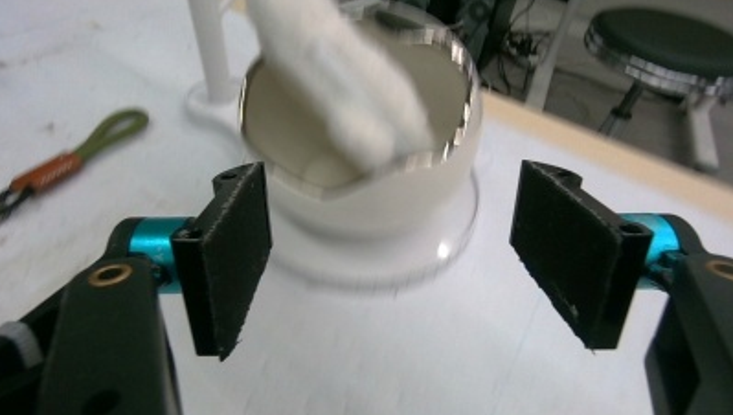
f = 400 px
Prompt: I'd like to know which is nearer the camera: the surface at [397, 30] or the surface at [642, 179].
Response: The surface at [397, 30]

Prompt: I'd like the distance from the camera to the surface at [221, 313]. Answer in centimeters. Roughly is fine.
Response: 8 centimeters

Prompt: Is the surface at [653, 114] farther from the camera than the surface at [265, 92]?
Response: Yes

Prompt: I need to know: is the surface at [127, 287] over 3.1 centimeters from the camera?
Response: Yes

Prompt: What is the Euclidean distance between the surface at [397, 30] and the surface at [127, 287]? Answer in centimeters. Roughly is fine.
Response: 20 centimeters

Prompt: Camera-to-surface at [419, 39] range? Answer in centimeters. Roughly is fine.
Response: 22 centimeters

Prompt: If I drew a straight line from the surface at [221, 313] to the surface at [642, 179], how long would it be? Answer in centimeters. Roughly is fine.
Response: 37 centimeters

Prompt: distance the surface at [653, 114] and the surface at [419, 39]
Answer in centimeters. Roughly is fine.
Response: 184 centimeters

